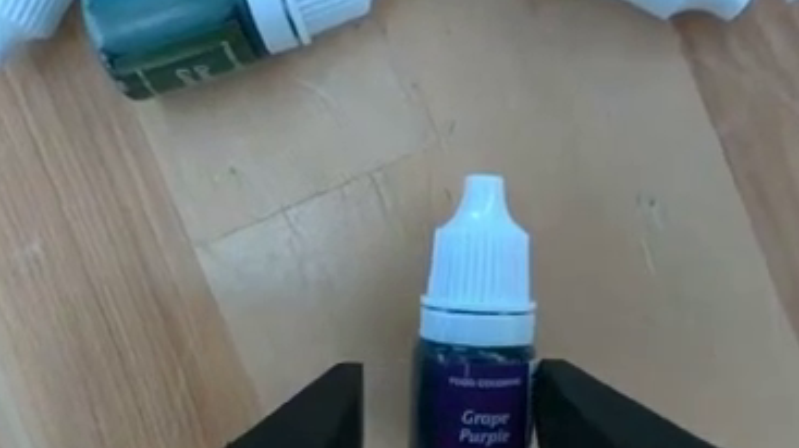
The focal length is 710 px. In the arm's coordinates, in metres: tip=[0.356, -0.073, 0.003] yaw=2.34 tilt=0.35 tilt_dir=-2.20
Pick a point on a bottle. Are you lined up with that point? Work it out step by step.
Bottle: at (475, 351)
Spot straight below the gripper: (455, 396)
Error right in the image ≈ 0.003 m
Error up in the image ≈ 0.009 m
Image right, in the arm's axes = (cos(yaw), sin(yaw)) = (cos(2.34), sin(2.34)) = (-0.696, 0.718)
Image up, in the arm's axes = (-sin(yaw), cos(yaw)) = (-0.718, -0.696)
Move = error right × image right + error up × image up = 0.003 × (-0.696, 0.718) + 0.009 × (-0.718, -0.696) = (-0.009, -0.004) m
New position = tip + move = (0.356, -0.073) + (-0.009, -0.004) = (0.347, -0.077) m
Distance to move = √((-0.009)² + (-0.004)²) = 0.010 m
Lined up (within 0.02 m)? 0.010 < 0.02, so yes
